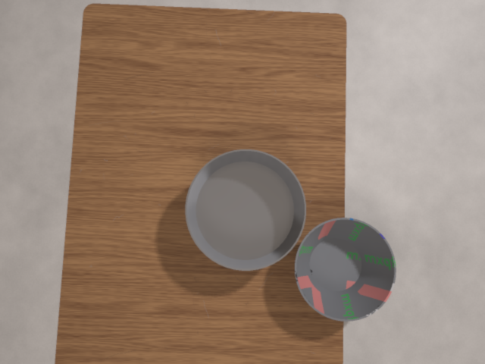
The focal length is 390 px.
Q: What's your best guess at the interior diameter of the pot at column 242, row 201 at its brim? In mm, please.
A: 98
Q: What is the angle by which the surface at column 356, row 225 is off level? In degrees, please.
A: 64
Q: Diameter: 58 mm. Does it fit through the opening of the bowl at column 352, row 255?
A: Yes
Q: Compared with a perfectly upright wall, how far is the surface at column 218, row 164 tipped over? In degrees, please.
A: 8
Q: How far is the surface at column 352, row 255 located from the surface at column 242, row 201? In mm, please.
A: 113
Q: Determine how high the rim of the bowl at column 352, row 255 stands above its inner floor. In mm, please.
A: 33
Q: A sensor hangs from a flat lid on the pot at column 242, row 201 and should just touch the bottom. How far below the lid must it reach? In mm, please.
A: 35
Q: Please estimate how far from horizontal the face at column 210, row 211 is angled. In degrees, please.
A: 0
